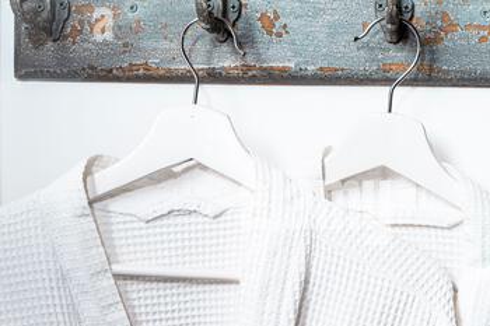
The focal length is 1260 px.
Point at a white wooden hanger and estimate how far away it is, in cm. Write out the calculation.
Pixel: (179, 150)
Opposite edges: (135, 276), (230, 27)
Size in pixels = sqrt((230 - 135)^2 + (276 - 27)^2) = 267 px
True size: about 24.0 cm
Depth = focal length * true size / size in pixels = 1260 * 24.0 / 267 = 113.3 cm
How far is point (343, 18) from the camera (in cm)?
118.8
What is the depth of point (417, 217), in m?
1.14
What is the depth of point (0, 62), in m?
1.27
